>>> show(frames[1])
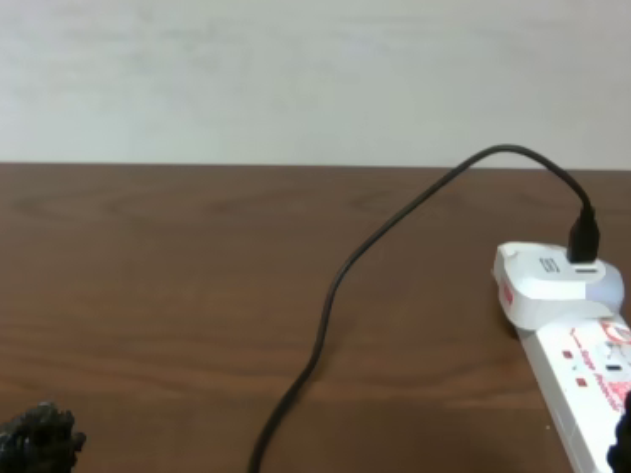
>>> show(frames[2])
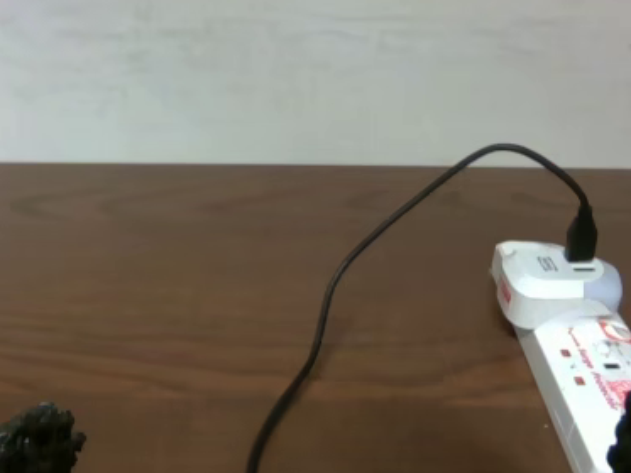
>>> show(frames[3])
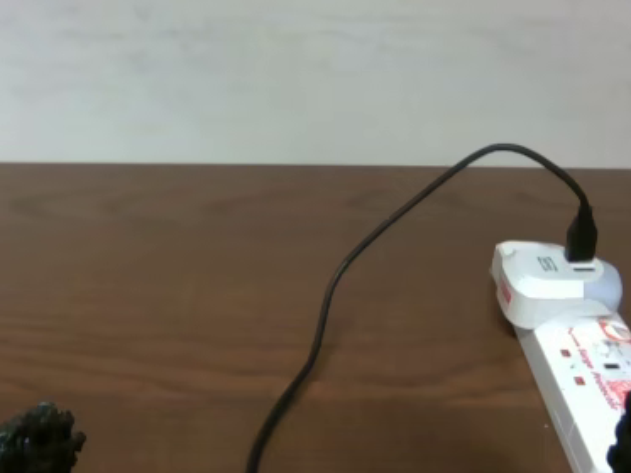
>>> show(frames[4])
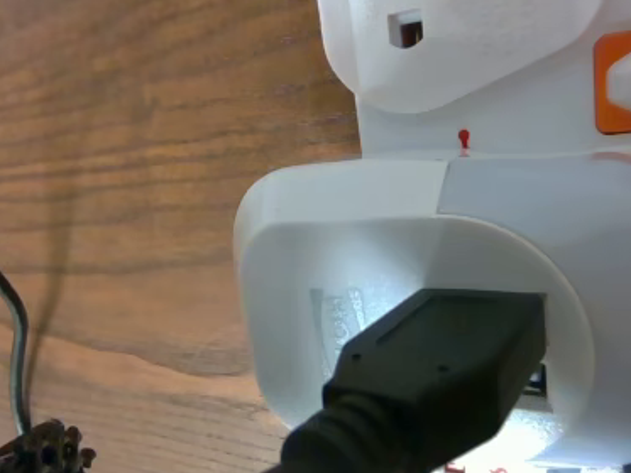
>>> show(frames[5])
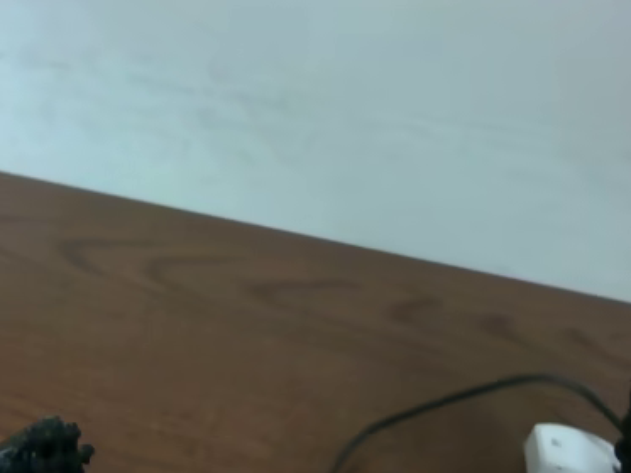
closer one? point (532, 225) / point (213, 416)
Point (213, 416).

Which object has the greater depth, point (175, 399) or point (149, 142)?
Point (149, 142).

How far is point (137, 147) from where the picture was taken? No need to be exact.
Approx. 60 centimeters.

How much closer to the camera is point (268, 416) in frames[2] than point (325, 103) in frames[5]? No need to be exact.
22 centimeters.

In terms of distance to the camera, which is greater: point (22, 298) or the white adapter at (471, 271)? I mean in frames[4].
Point (22, 298).

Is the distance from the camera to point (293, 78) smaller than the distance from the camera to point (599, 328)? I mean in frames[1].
Nope.

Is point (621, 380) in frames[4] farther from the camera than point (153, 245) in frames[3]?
Nope.

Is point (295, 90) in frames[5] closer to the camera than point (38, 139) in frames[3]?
Yep.

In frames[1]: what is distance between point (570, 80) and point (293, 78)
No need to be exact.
Approx. 29 centimeters.

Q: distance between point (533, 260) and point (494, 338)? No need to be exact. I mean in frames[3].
Approx. 6 centimeters.

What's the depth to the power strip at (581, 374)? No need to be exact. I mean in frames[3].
Approx. 28 centimeters.

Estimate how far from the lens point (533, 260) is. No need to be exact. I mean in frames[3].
Approx. 32 centimeters.

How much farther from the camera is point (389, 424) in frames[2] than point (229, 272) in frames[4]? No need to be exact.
13 centimeters.

